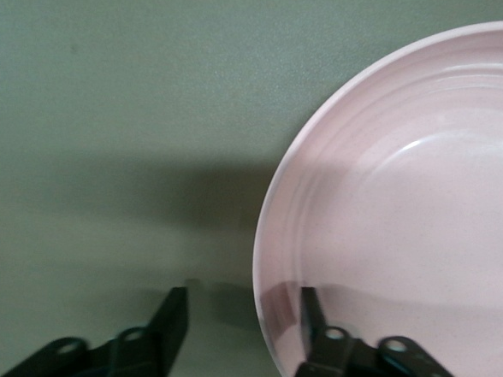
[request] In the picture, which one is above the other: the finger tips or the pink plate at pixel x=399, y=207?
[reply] The pink plate at pixel x=399, y=207
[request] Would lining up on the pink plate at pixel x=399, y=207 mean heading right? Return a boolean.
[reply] True
